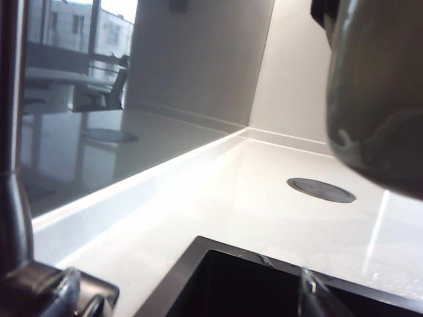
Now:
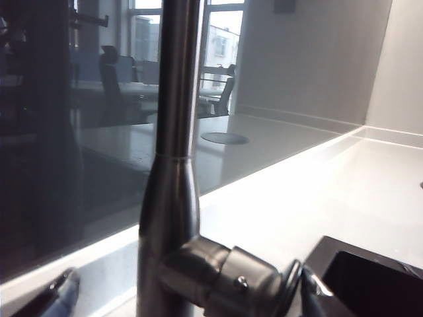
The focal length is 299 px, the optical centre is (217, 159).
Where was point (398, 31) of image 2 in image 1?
[277, 43]
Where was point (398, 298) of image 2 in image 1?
[258, 288]
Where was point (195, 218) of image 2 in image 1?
[25, 242]
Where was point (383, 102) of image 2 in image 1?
[264, 106]
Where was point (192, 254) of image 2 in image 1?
[18, 283]
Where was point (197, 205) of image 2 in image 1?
[29, 226]
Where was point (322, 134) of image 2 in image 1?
[208, 135]
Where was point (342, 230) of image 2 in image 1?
[216, 229]
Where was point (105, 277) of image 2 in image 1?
out of view
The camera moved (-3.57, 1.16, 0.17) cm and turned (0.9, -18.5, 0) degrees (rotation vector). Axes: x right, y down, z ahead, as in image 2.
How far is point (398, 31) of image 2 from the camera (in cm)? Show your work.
Same point in image 1: (277, 43)
Lens distortion: small
With the camera's turn undone = (277, 43) rotated by (-0.9, 18.5, 0) degrees = (388, 34)
Disparity in x = 388 − 398 = -10 px
Pixels from centre = 388 − 217 = 171 px
Depth = (focal length × move right − pixels from centre × move ahead) ÷ disparity = (299 × (-3.57) − 171 × 0.17) ÷ (-10) = (-1067.43 − 29.07) ÷ (-10) = -1096.5 ÷ (-10) = 109.7 cm
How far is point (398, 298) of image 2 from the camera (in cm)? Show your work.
Same point in image 1: (258, 288)
Lens distortion: small
With the camera's turn undone = (258, 288) rotated by (-0.9, 18.5, 0) degrees = (366, 308)
Disparity in x = 366 − 398 = -32 px
Pixels from centre = 366 − 217 = 149 px
Depth = (focal length × move right − pixels from centre × move ahead) ÷ disparity = (299 × (-3.57) − 149 × 0.17) ÷ (-32) = (-1067.43 − 25.33) ÷ (-32) = -1092.76 ÷ (-32) = 34.1 cm
